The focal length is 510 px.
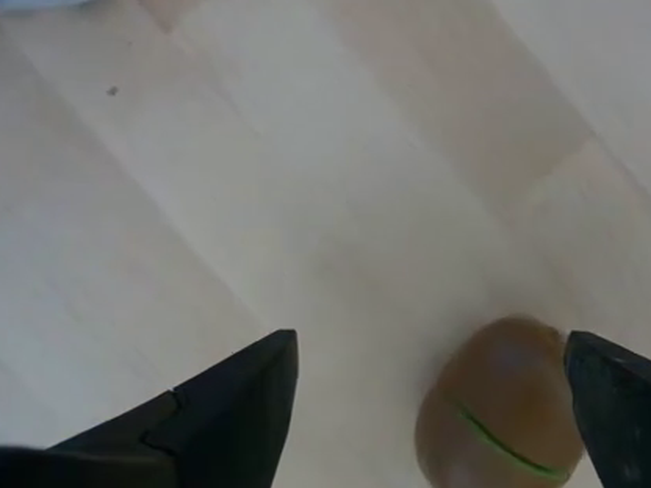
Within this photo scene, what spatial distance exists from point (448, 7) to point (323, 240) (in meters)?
0.10

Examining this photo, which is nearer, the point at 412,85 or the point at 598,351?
the point at 598,351

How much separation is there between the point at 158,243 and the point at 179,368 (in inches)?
2.09

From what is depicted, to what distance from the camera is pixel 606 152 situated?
0.595 ft

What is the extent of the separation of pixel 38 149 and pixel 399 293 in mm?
163

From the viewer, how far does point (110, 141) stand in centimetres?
22.3

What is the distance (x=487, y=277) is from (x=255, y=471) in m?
0.14

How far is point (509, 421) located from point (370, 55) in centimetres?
14.3

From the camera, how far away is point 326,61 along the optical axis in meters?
0.20

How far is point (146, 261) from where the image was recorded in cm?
22.1

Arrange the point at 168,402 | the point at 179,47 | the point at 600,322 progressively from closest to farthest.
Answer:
the point at 168,402, the point at 600,322, the point at 179,47

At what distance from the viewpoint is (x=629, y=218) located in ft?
0.59

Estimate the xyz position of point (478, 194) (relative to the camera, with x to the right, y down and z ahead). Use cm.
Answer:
(5.9, -1.9, 19.2)

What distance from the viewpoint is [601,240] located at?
0.18m

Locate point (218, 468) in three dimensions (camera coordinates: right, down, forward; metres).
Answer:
(-0.014, 0.030, 0.069)

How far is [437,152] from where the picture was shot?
19.5 cm

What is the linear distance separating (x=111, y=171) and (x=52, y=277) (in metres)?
0.05

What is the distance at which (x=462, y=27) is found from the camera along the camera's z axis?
19.2 cm

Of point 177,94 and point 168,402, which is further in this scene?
point 177,94

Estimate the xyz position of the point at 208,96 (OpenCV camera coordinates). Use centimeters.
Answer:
(-4.6, -5.9, 21.3)

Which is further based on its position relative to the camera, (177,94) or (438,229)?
(177,94)

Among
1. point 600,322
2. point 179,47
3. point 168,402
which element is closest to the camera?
point 168,402

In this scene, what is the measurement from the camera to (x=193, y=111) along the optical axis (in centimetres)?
21.4
